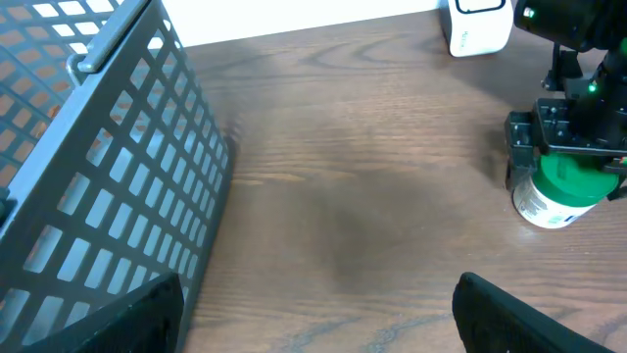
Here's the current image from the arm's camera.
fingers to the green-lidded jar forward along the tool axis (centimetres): 19.0
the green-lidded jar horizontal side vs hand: right
